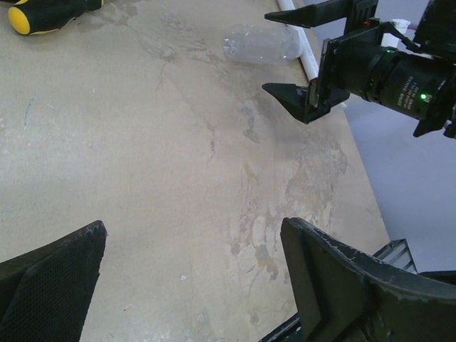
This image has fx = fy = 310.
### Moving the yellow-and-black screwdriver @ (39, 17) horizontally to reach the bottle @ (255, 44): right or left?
right

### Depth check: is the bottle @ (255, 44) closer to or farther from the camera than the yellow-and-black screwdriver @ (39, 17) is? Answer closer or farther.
farther

